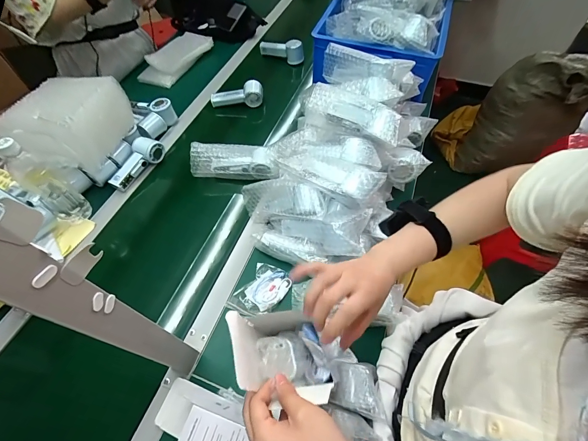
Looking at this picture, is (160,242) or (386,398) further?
(160,242)

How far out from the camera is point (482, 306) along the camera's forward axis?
441 mm

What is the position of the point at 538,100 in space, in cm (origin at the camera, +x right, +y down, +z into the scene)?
(105.3, -51.6, 130.1)

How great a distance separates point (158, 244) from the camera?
3.410 ft

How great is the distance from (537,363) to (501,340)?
3.2cm

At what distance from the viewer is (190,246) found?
1109 mm

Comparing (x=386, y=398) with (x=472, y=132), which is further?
(x=472, y=132)

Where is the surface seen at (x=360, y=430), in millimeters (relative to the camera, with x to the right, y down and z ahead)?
(91, 286, 418)

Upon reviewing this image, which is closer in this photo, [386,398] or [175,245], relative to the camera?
[386,398]

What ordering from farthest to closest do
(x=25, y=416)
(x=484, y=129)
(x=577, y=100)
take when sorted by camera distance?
(x=484, y=129) > (x=577, y=100) > (x=25, y=416)

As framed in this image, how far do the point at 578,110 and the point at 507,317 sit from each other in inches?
61.34

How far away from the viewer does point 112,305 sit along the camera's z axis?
0.959 feet

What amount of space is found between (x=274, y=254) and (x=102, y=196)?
0.469m

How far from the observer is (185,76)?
108.0 centimetres

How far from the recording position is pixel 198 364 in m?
0.535

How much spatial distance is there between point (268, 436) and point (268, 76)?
108.4 centimetres

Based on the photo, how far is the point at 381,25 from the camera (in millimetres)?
755

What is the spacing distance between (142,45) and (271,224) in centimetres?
84.4

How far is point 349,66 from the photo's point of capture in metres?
0.705

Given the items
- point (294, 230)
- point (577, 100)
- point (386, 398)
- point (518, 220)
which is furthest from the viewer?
point (577, 100)

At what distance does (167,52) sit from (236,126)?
1.155ft

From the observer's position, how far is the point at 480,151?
5.154 ft

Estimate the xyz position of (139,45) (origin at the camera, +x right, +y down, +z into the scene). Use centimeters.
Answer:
(-51.8, -58.4, 100.4)
